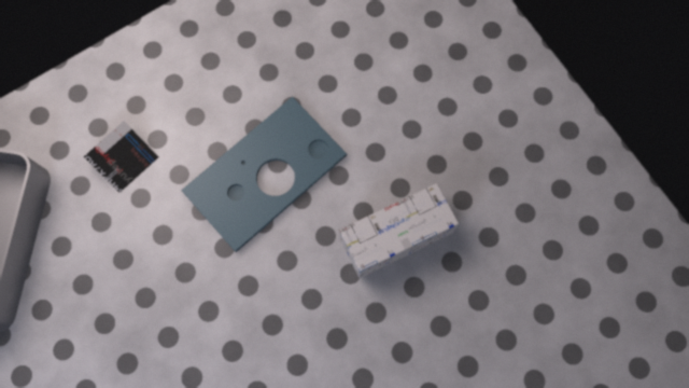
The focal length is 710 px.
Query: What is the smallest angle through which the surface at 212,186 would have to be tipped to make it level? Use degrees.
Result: 0
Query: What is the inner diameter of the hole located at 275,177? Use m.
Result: 0.04
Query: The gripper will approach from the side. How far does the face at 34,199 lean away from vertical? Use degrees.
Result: 0
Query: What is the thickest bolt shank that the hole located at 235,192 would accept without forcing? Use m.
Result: 0.02
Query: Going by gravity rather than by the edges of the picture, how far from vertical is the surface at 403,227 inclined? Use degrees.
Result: 90
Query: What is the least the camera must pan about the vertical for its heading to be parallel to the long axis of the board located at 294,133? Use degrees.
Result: 49
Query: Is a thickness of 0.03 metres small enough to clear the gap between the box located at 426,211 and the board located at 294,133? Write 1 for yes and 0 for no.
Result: 1
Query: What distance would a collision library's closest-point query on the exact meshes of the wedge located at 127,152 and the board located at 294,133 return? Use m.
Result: 0.05
